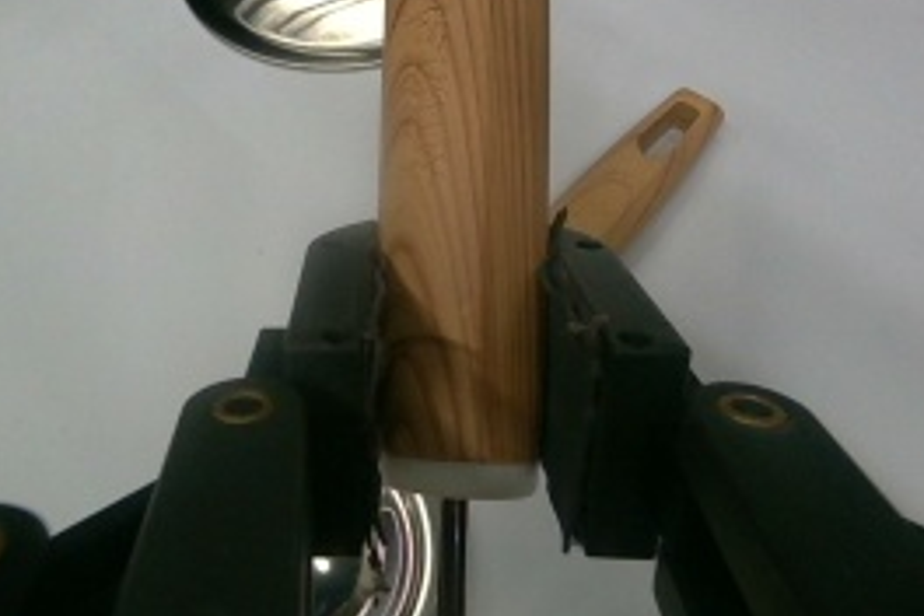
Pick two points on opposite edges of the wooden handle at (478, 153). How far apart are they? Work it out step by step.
True size ≈ 2.2 cm
Endpoints: (383, 152), (548, 154)
Size in the image = √((548 - 383)² + (154 - 152)²) = 165 px
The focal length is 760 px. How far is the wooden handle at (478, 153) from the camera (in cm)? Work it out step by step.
Distance from the camera = focal length × true size / size in the image = 760 × 2.2 / 165 = 10.1 cm
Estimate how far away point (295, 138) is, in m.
0.25
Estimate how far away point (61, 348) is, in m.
0.23
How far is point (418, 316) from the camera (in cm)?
9.6
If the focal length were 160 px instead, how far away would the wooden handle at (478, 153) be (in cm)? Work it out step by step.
Distance from the camera = focal length × true size / size in the image = 160 × 2.2 / 165 = 2.1 cm
